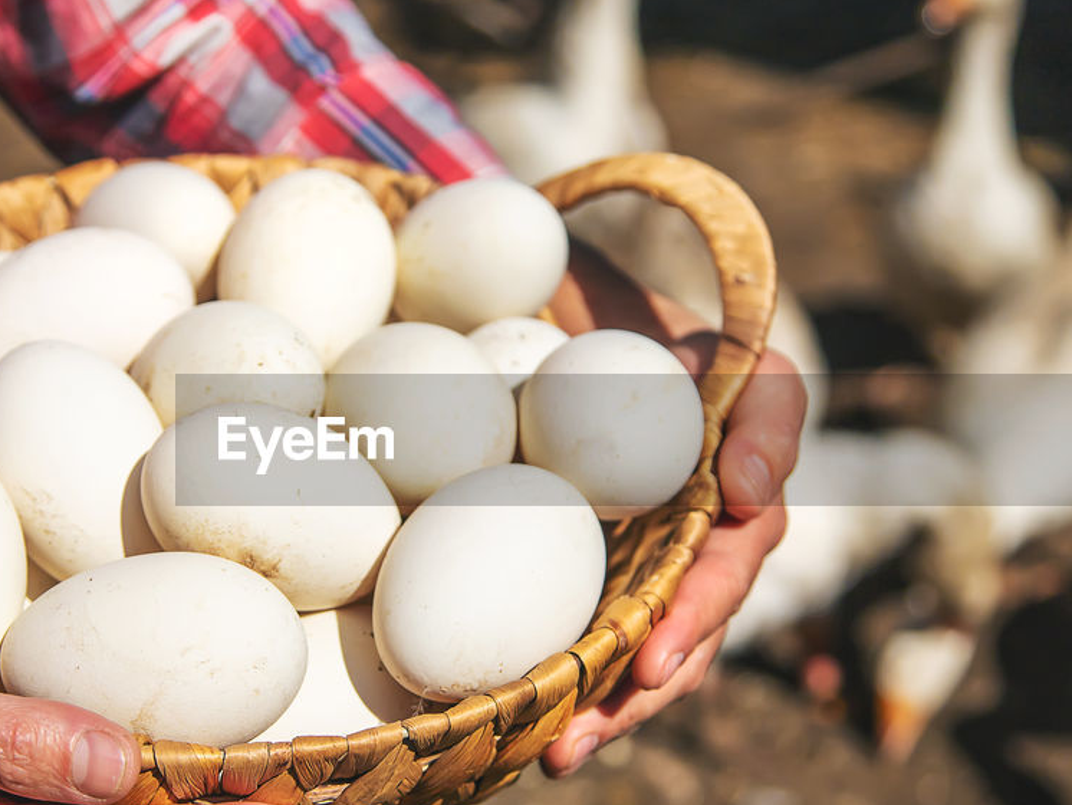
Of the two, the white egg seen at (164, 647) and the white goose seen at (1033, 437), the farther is the white goose.
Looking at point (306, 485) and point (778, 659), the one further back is point (778, 659).
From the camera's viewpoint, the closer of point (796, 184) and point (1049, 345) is point (1049, 345).
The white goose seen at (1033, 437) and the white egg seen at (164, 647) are 1.06 m apart.
